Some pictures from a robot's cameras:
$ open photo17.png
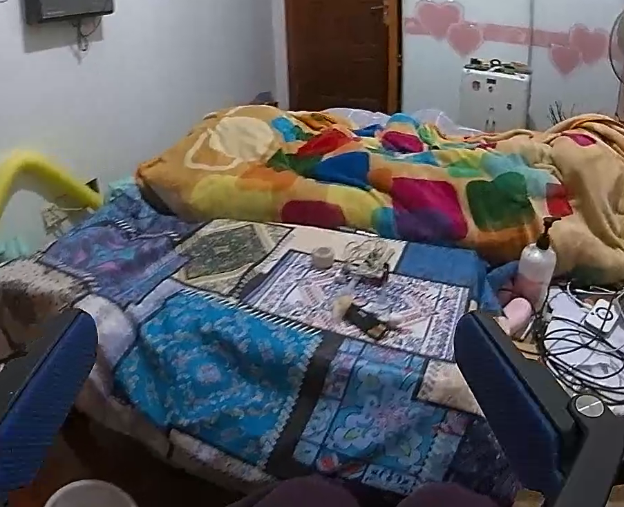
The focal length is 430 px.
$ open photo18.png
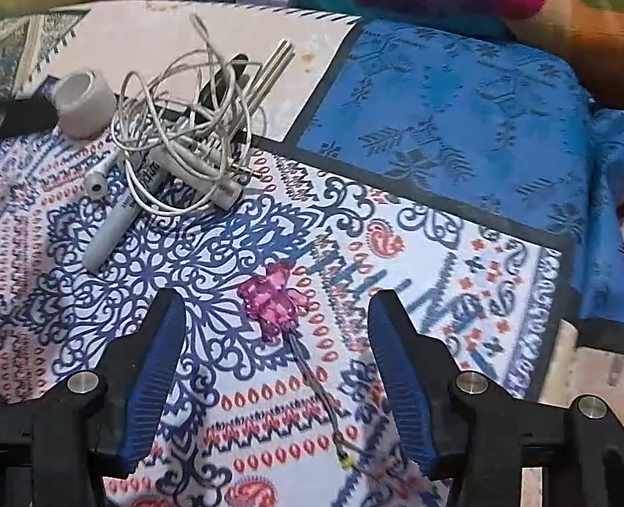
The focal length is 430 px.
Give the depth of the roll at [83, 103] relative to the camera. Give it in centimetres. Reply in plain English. The depth is 19.1 cm.
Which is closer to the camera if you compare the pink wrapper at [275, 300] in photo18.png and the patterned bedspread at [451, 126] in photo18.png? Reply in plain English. The pink wrapper is the nearer one.
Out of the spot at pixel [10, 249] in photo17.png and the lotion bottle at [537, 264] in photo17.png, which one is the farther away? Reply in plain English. The spot at pixel [10, 249] in photo17.png lies farther out.
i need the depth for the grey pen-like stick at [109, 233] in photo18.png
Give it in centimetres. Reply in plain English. 17.2 cm or so.
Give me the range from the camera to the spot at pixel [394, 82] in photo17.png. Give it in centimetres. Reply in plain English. 234.2 cm or so.
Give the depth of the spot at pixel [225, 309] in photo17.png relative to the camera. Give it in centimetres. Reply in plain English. About 62.9 cm.
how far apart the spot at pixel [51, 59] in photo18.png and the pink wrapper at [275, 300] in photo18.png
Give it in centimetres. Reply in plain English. Approximately 25.5 cm.
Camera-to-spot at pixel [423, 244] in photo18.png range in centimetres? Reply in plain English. 16.4 cm.
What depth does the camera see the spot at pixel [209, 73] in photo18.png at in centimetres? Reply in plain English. The spot at pixel [209, 73] in photo18.png sits about 21.7 cm away.
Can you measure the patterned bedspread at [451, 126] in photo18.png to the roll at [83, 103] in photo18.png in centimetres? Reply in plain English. The distance is about 18.8 cm.
